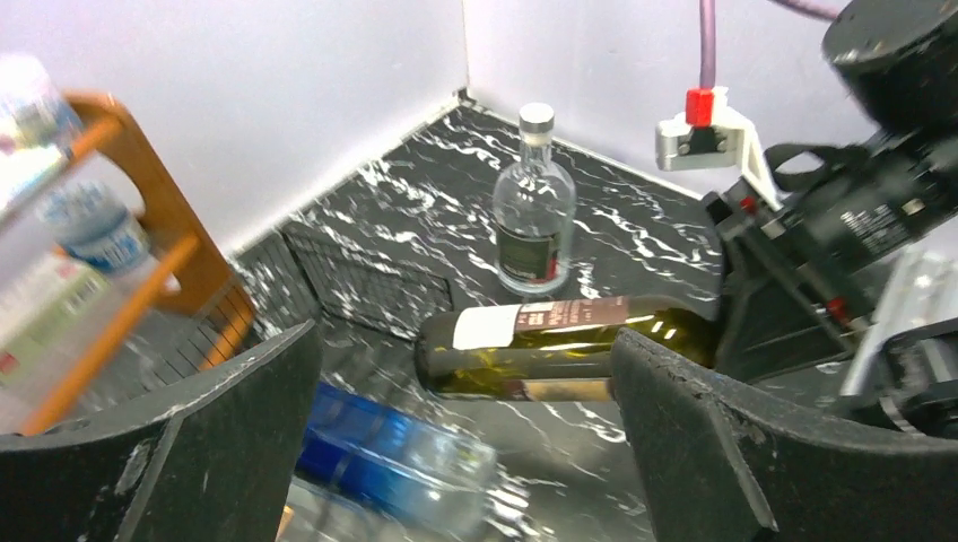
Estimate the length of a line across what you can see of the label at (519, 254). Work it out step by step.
Actual size ≈ 6.8 cm
Opposite edges: (499, 253), (557, 257)
Apparent size = √((557 - 499)² + (257 - 253)²) = 58 px
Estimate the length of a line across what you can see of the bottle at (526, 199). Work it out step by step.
Actual size ≈ 8.9 cm
Opposite edges: (493, 199), (575, 199)
Apparent size = 575 - 493 = 82 px
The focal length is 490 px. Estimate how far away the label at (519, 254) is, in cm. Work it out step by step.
Distance from the camera = focal length × actual size / apparent size = 490 × 6.8 / 58 = 57.4 cm
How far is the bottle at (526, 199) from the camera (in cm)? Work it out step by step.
Distance from the camera = focal length × actual size / apparent size = 490 × 8.9 / 82 = 53.2 cm
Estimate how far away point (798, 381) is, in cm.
51.8
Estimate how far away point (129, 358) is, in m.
0.593
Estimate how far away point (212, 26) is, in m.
0.581
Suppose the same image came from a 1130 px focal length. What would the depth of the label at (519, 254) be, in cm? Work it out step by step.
Distance from the camera = focal length × actual size / apparent size = 1130 × 6.8 / 58 = 132.5 cm
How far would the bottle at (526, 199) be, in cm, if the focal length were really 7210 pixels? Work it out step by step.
Distance from the camera = focal length × actual size / apparent size = 7210 × 8.9 / 82 = 782.5 cm
